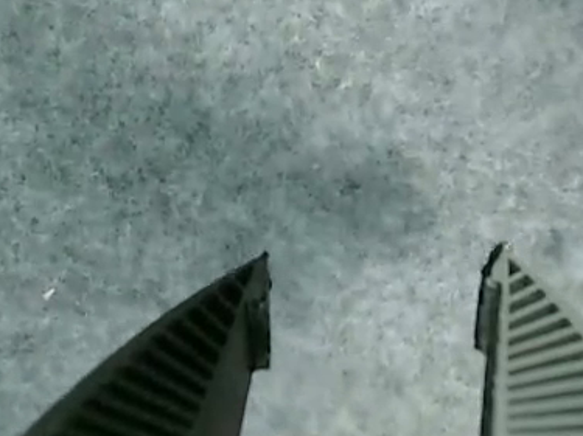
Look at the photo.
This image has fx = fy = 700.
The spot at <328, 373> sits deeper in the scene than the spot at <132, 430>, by 58 mm.
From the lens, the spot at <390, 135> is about 145 mm away.
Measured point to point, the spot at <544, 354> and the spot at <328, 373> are 59 mm apart.
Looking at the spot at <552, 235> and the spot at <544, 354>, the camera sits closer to the spot at <544, 354>.
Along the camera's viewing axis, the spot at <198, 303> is 116 mm out.
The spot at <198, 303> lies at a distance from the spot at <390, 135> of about 55 mm.
